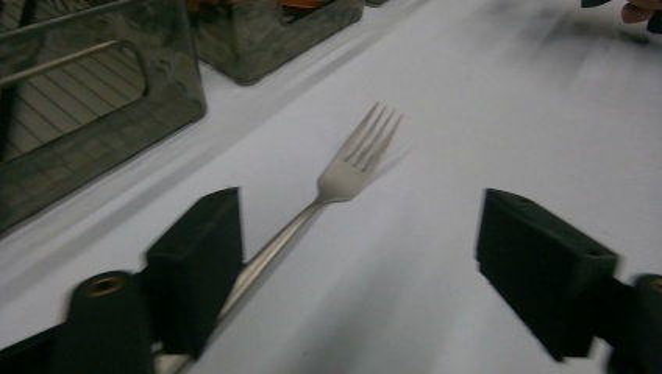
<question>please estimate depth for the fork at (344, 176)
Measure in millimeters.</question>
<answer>Close to 193 millimeters.</answer>
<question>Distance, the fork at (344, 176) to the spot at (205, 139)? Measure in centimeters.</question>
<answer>About 8.6 centimeters.</answer>
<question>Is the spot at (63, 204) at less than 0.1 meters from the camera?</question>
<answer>no</answer>
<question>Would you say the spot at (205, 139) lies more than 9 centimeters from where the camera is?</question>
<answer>yes</answer>
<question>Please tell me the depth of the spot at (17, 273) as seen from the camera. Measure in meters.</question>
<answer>Maybe 0.144 meters.</answer>
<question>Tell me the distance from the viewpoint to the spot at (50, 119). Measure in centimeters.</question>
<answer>About 19.5 centimeters.</answer>
